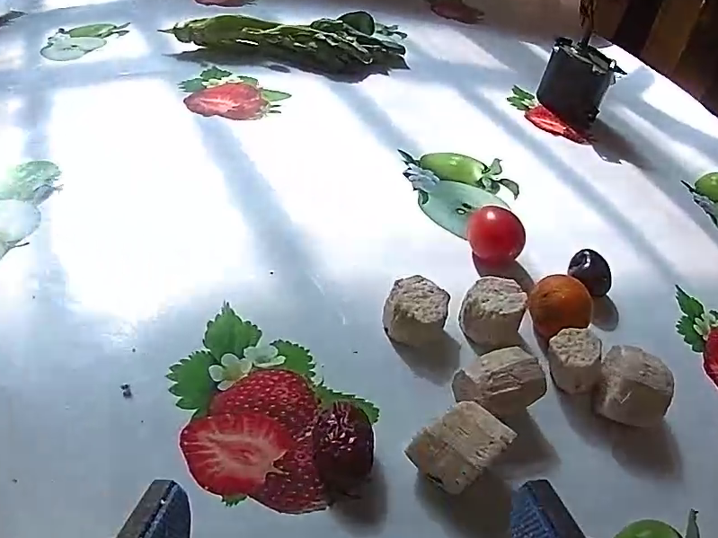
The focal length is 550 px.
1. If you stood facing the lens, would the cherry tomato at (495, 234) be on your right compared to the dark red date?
no
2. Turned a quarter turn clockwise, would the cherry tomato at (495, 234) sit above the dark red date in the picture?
no
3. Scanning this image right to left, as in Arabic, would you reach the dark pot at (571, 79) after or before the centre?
before
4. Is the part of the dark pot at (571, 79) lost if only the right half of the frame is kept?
no
